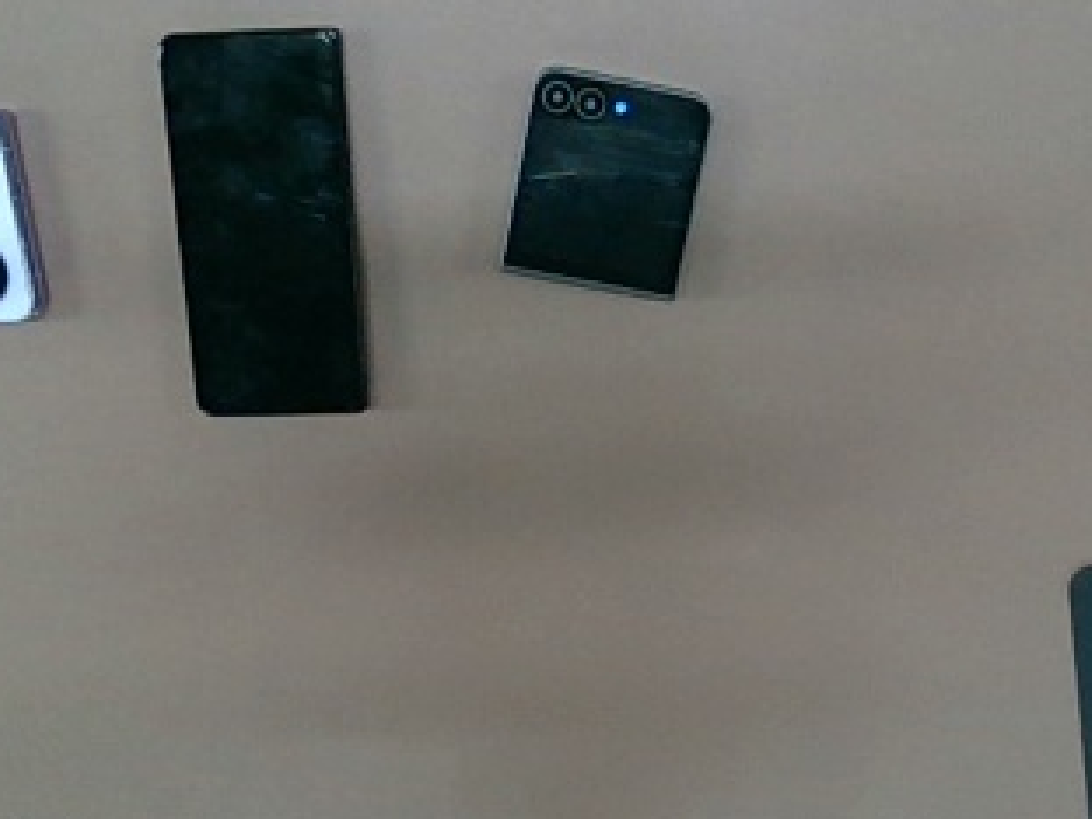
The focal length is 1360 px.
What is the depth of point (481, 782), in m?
0.630
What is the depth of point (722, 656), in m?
0.609
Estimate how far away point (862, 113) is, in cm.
54.0
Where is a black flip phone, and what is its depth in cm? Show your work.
Pixel: (253, 99)
Opposite edges: (249, 31), (281, 411)
Size in the image = √((281 - 249)² + (411 - 31)²) = 381 px
True size ≈ 15.5 cm
Distance from the camera = focal length · true size / size in the image = 1360 · 15.5 / 381 = 55.3 cm
